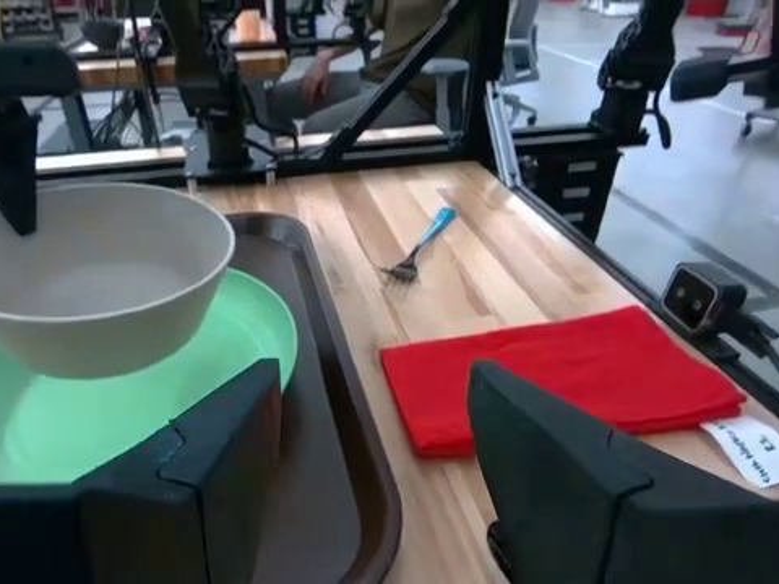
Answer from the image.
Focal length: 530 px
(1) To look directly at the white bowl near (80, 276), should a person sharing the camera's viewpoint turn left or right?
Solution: left
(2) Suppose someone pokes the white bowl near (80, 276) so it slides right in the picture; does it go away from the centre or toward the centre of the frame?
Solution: toward the centre
